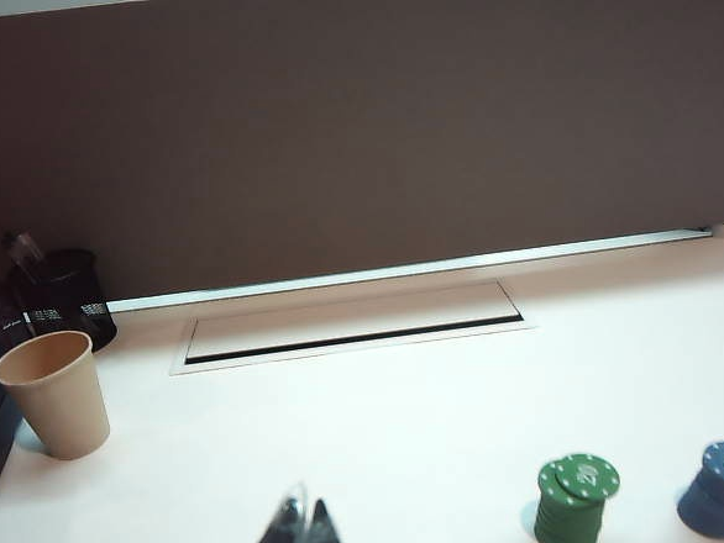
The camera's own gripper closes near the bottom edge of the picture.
the paper cup distance to camera = 45.2 cm
